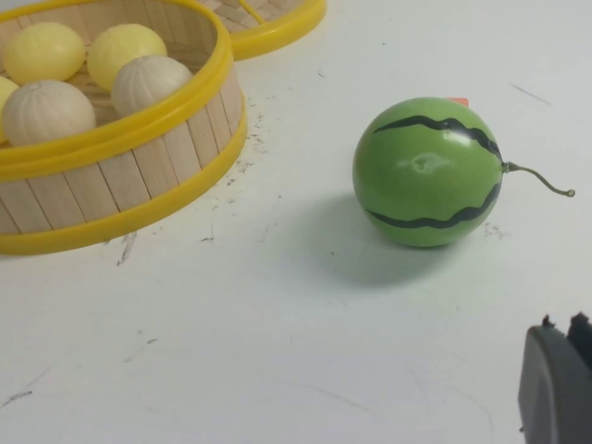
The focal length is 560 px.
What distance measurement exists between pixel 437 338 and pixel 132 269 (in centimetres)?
17.0

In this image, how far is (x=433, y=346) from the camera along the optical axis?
0.255m

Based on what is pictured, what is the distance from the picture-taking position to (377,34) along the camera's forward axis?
0.503m

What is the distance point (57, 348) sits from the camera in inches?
11.22

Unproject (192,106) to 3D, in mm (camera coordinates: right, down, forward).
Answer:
(-59, -66, 326)

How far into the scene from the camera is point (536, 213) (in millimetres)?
310

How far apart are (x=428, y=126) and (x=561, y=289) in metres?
0.105

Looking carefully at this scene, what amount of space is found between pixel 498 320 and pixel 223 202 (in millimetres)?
179

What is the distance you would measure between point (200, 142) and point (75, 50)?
0.151 metres

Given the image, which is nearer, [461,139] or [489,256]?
[461,139]

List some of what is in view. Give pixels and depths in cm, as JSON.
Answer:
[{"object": "basket", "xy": [120, 179], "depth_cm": 32.0}, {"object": "buns", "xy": [47, 111], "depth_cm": 34.0}]

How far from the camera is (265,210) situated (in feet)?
1.119

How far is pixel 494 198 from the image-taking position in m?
0.269

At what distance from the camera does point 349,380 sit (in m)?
0.248

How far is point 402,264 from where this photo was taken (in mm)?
294

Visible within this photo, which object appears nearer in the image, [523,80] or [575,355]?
[575,355]

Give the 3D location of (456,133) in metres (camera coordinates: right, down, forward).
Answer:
(0.074, -0.041, 0.254)

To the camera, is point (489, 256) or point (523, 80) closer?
point (489, 256)
